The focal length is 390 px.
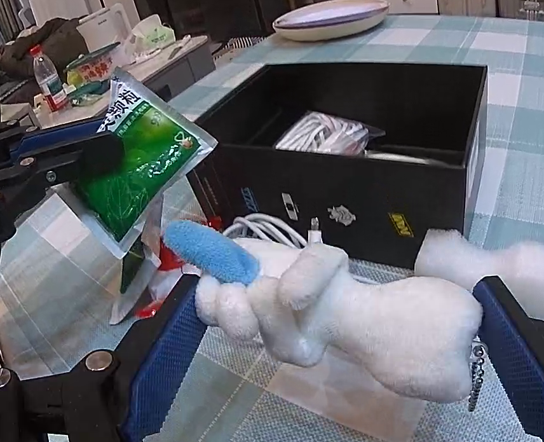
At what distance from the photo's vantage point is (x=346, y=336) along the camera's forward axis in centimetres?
10.1

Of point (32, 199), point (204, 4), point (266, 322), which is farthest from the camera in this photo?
point (204, 4)

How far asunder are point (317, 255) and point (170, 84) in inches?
43.46

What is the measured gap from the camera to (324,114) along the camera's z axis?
0.970 ft

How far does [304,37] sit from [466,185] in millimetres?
468

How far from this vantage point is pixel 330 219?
0.684 feet

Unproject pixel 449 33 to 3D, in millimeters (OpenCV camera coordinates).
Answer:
(242, -261, 458)

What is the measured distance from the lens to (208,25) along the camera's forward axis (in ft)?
8.004

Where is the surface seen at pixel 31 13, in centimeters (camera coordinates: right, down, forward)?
(-244.4, -185.3, 285.5)

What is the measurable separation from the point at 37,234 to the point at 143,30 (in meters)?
1.070

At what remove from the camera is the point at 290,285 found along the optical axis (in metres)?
0.096

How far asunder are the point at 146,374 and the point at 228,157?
0.156 m

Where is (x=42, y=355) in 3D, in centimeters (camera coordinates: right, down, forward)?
(-16.5, 9.7, 23.0)

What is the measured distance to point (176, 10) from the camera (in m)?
2.645

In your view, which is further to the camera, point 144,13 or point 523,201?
point 144,13

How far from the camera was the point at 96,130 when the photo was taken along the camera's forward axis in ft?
0.609

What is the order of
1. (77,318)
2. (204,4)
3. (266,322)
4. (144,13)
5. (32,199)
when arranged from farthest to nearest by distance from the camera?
(144,13) > (204,4) > (77,318) > (32,199) > (266,322)

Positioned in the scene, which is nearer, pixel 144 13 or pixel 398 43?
pixel 398 43

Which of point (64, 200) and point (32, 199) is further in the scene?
point (64, 200)

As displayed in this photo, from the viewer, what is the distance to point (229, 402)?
17.8 cm

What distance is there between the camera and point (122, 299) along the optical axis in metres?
0.231

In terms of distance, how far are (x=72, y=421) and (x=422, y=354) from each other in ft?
0.274

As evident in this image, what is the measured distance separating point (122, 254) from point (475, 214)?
0.203 m
